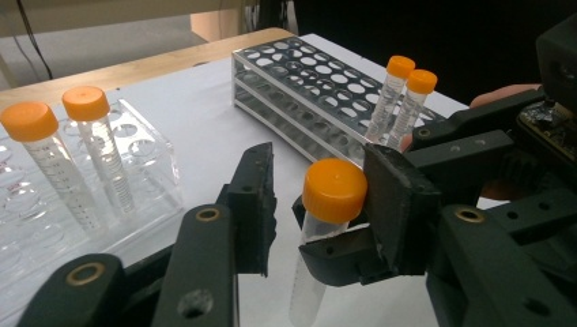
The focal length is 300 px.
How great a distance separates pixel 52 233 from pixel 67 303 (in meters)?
0.177

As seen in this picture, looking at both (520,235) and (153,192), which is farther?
(153,192)

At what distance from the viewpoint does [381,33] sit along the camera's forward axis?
3.707 feet

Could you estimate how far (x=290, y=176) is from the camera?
0.308m

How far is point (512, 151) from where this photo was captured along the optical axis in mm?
119

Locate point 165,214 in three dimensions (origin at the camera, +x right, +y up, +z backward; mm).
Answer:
(-106, -44, -254)

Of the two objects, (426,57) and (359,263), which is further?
(426,57)

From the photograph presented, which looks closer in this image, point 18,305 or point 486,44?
point 18,305

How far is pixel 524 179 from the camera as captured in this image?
0.121 m

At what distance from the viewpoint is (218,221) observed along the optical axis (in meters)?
0.071

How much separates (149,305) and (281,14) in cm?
159.8

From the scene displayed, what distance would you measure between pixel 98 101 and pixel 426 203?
172 millimetres

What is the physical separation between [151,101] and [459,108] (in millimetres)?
446

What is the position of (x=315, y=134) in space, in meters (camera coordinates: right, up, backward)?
(0.026, 0.029, -0.293)

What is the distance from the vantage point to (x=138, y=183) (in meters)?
0.214

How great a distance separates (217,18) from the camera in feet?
5.880

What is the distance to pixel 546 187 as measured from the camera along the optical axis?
0.364 feet
